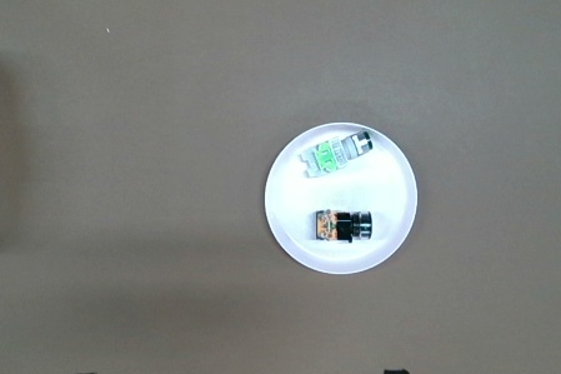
Q: If the image centre were the origin and the x-axis pointed right, would the small white plate seen at <376, 183>'s x value be positive or negative?
A: Positive
Q: Which side edge, left or right, could the small white plate seen at <376, 183> reach only after the longer sideways trip?
A: Left
